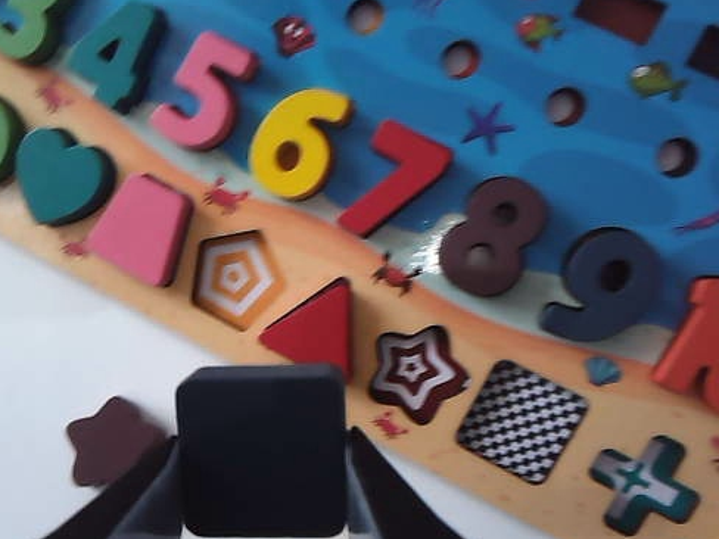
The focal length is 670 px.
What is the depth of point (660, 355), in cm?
22.1
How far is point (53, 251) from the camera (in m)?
0.256
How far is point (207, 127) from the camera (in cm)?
23.4
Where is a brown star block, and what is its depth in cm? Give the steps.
Position in the image: (109, 439)
Edges: (72, 468), (140, 412)
Size in the image = sqrt((140 - 72)**2 + (468 - 412)**2) = 88 px
Actual size ~ 3.1 cm
Depth = focal length * actual size / size in the image = 670 * 3.1 / 88 = 23.6 cm
